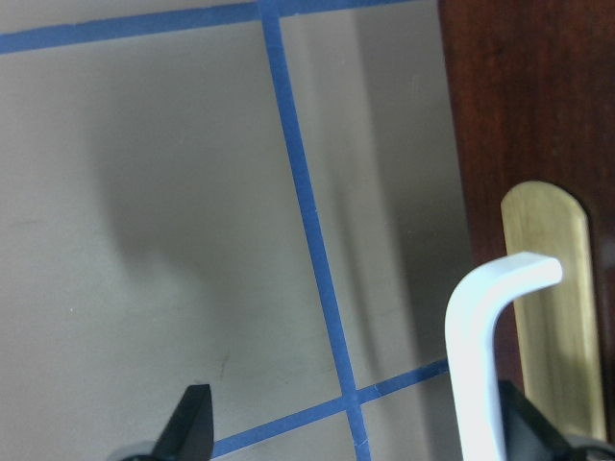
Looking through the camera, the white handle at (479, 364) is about 13.0 centimetres away.
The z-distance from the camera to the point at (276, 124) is 25.4 centimetres.
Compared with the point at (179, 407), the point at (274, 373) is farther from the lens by 14.3 centimetres.
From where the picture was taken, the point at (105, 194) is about 23.3 centimetres away.
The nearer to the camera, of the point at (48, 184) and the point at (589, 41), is the point at (589, 41).
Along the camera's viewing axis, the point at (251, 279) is 26.0 centimetres out.
